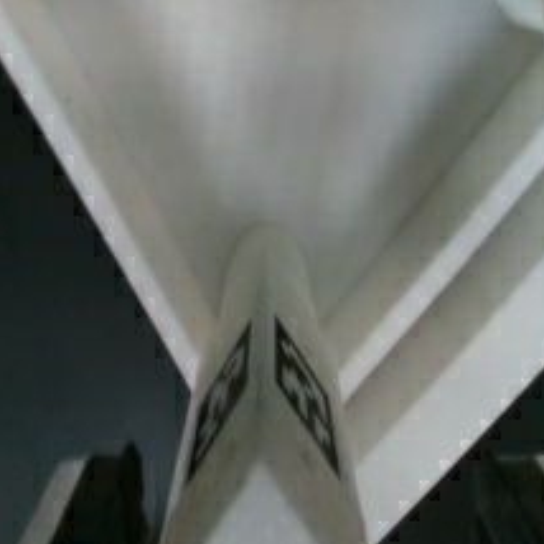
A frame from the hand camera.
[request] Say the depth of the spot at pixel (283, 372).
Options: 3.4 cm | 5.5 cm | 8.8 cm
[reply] 8.8 cm
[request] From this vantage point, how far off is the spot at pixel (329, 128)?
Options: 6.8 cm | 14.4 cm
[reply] 14.4 cm
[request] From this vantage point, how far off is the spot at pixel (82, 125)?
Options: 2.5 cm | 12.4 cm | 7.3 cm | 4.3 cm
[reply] 12.4 cm
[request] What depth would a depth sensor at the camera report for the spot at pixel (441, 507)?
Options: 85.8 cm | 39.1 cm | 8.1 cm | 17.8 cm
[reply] 17.8 cm
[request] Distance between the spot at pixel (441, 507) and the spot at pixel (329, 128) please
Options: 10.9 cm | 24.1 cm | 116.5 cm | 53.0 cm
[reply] 10.9 cm
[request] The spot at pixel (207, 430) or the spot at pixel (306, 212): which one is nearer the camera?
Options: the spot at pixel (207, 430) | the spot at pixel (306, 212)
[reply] the spot at pixel (207, 430)
